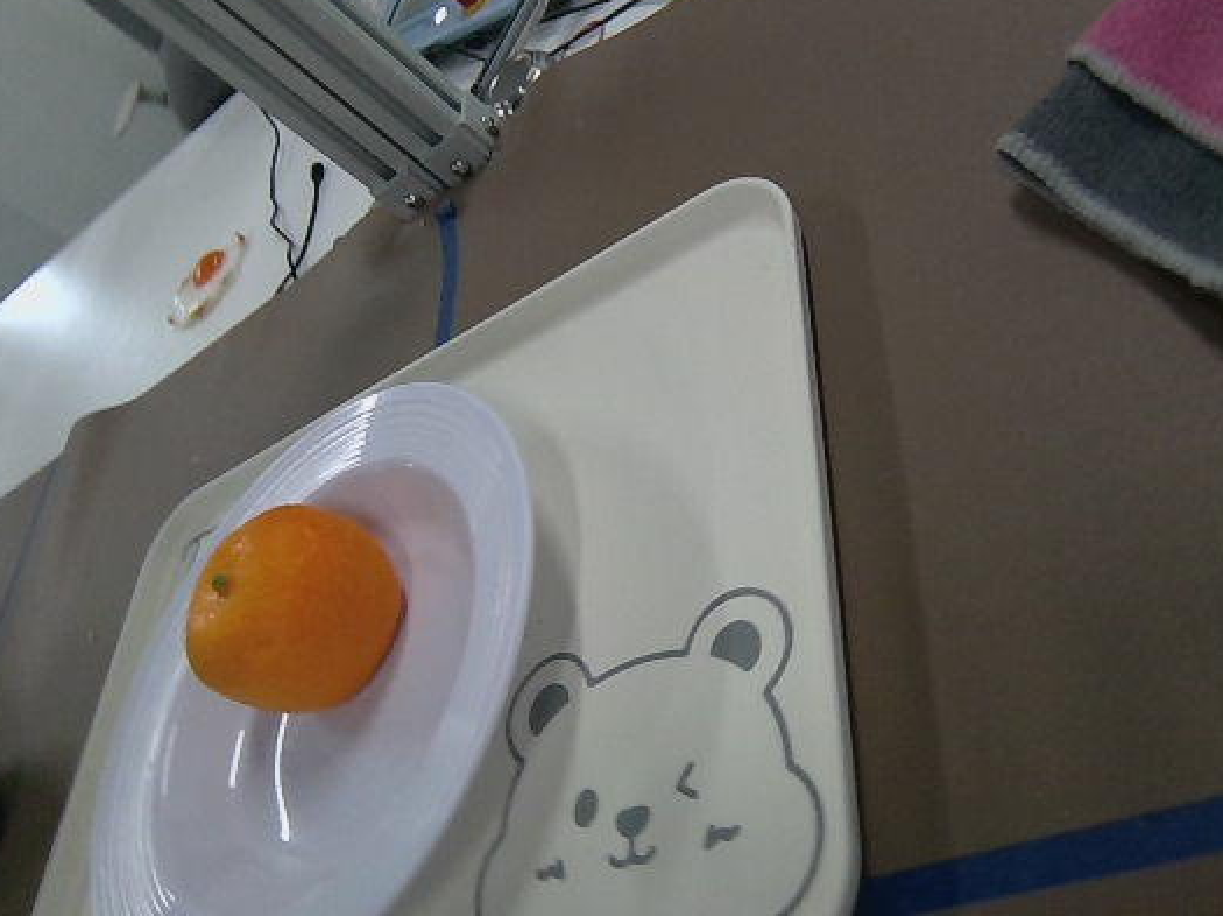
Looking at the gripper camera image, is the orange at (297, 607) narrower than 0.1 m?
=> Yes.
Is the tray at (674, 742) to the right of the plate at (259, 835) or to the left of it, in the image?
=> Right.
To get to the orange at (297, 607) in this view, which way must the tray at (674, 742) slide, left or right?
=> Left.
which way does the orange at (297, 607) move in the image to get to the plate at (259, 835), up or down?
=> Down.
